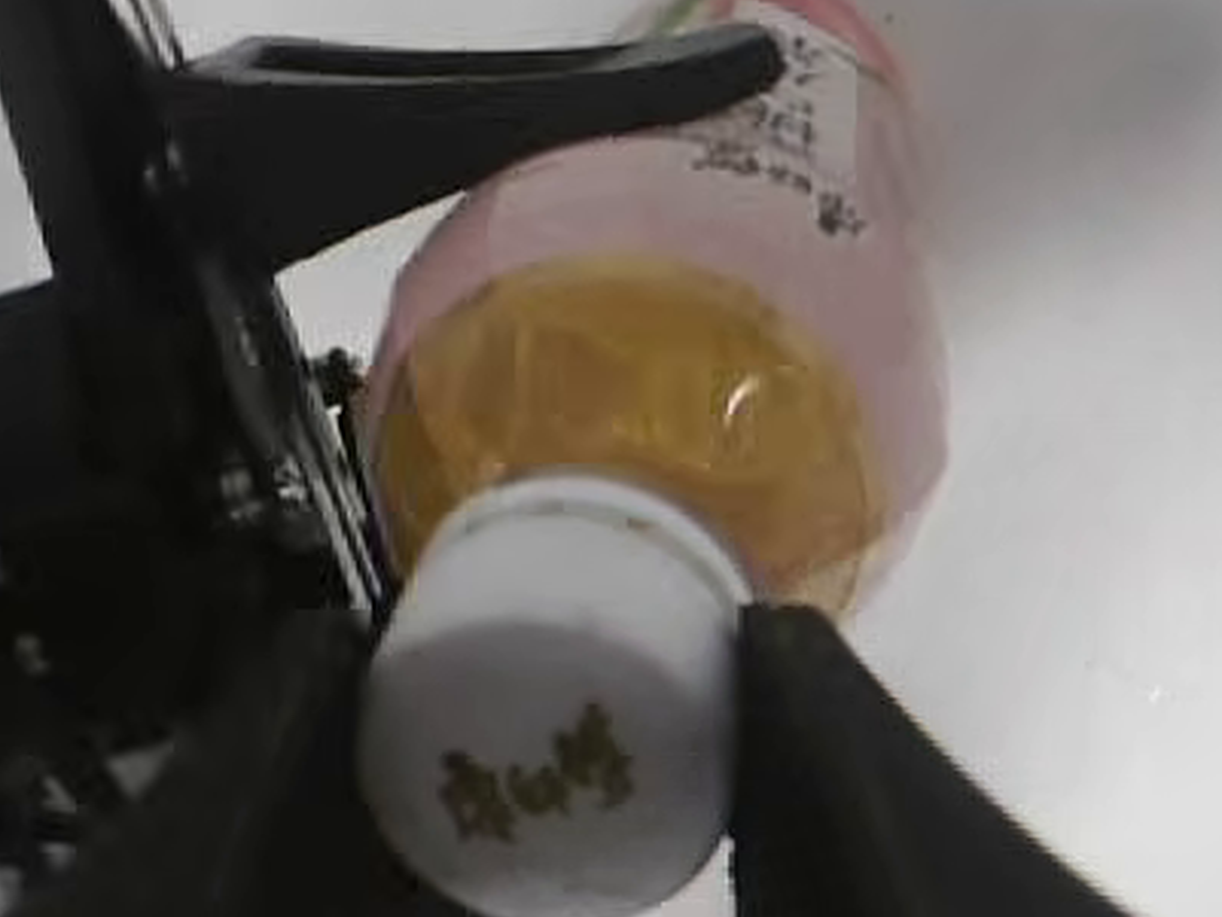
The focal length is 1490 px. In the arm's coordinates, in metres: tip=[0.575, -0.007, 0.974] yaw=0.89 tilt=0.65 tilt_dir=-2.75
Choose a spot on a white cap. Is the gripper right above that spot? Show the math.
White cap: pixel (550, 750)
Where the gripper would land: (556, 721)
Offset right in the picture ≈ 0.003 m
Offset up in the picture ≈ 0.000 m
Picture right, in the arm's axes = (cos(yaw), sin(yaw)) = (cos(0.89), sin(0.89)) = (0.629, 0.777)
Picture up, in the arm's axes = (-sin(yaw), cos(yaw)) = (-0.777, 0.629)
Move = offset right · picture right + offset up · picture up = 0.003 · (0.629, 0.777) + 0.000 · (-0.777, 0.629) = (0.002, 0.002) m
New position = tip + move = (0.575, -0.007) + (0.002, 0.002) = (0.577, -0.005) m
Length of the move = √(0.002² + 0.002²) = 0.003 m
Lined up (within 0.02 m)? 0.003 < 0.02, so yes
